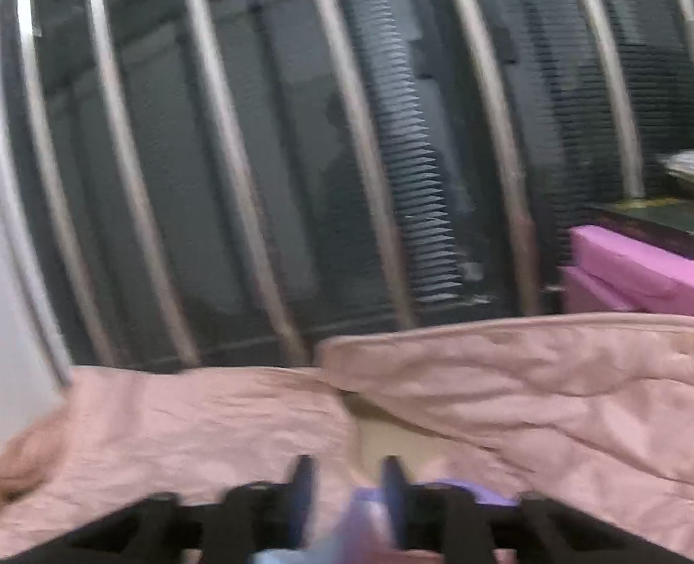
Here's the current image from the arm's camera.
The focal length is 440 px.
range to pixel (614, 388): 8 in
pixel (128, 304) depth estimate: 21 in
pixel (184, 231) to pixel (164, 8) dist: 12 in
